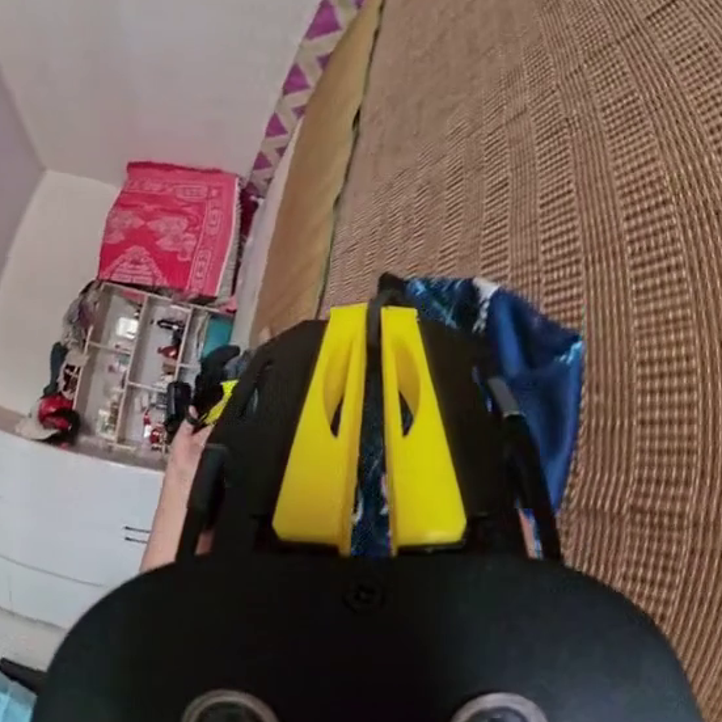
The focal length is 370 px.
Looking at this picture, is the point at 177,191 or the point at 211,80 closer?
the point at 211,80

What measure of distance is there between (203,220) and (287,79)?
1.318 meters

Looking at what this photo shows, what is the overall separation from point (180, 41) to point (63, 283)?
2373 mm

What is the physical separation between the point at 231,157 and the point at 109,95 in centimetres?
99.1

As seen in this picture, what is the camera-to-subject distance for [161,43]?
1.359m

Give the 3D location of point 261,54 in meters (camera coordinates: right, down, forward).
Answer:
(-0.531, -1.518, 1.436)

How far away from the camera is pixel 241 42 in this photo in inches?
53.79

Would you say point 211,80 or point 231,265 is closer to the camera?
point 211,80

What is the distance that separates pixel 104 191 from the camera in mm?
2821

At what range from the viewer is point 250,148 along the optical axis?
86.81 inches

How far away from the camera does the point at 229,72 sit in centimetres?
157.1

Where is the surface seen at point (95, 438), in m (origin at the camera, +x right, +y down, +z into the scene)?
(-2.078, 0.657, 2.500)

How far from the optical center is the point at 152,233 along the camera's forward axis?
8.145 feet

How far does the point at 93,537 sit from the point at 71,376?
1.225 m

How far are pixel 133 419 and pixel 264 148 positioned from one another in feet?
7.615

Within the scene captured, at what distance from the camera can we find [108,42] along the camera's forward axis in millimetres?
1309

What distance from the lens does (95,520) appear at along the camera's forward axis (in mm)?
2092

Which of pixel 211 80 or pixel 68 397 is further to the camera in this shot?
pixel 68 397

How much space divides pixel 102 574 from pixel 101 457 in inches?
33.51

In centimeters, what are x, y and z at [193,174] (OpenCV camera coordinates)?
(-132.5, -139.8, 249.0)

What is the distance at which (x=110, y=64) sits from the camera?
1472 mm
